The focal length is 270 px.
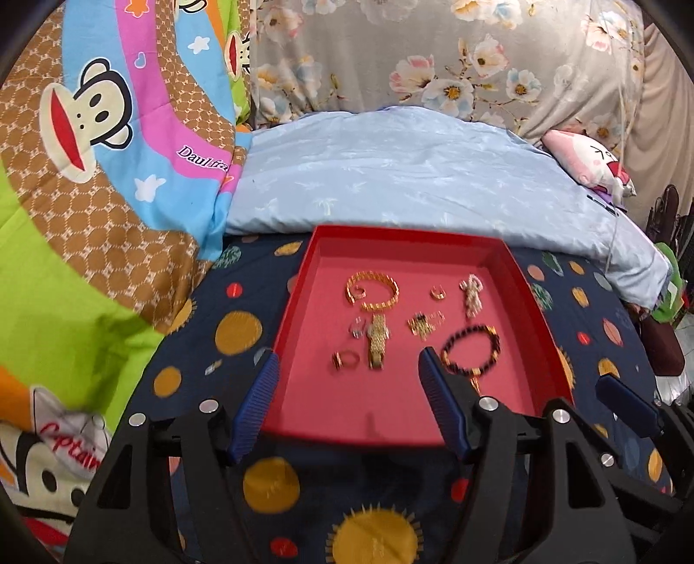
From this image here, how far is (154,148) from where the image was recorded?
0.337 metres

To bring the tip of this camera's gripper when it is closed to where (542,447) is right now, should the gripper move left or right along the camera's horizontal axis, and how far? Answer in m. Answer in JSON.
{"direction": "right", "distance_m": 0.061}

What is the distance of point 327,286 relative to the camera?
0.306m

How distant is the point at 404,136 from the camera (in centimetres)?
73.9

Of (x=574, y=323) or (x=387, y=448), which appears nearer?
(x=387, y=448)

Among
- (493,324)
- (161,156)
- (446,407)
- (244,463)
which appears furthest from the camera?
(161,156)

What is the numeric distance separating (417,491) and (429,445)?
4.0cm

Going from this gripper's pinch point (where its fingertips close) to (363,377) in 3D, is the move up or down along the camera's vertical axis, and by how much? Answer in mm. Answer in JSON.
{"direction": "down", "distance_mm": 49}

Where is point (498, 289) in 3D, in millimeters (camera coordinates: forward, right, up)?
(284, 181, -9)

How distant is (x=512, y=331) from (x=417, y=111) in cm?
95.9

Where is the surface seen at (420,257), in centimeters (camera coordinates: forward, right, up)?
(33.3, 9.4, 3.1)

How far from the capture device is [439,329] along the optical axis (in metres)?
0.260

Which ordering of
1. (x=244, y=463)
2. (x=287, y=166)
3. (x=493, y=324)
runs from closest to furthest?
(x=244, y=463) < (x=493, y=324) < (x=287, y=166)

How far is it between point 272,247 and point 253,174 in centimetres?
21.5

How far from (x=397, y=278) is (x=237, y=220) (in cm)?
24.4

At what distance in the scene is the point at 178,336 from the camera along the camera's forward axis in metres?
0.253

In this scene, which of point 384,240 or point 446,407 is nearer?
point 446,407

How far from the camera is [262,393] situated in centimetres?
9.3

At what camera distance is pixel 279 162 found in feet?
1.728

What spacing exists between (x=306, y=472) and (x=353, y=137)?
78.8 cm

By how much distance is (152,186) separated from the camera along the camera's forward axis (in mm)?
319

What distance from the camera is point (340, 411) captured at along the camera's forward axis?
0.200 m

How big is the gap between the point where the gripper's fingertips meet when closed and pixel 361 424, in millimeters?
100

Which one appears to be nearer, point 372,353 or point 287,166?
point 372,353

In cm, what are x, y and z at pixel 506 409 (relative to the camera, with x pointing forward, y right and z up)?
(6.8, 5.1, -4.1)

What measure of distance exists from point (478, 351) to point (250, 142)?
73.6 centimetres

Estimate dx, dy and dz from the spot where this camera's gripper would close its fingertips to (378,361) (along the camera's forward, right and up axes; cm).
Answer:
(9.9, 2.8, -3.6)
